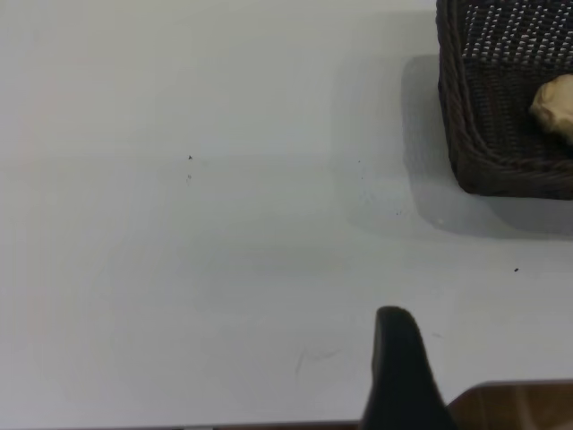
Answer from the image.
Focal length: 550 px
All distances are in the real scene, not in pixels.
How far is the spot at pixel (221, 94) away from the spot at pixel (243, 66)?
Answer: 1.7 inches
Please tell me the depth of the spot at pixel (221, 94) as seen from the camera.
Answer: 21.5 inches
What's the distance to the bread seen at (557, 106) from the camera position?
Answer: 19.7 inches
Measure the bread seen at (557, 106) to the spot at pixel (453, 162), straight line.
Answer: 4.3 inches
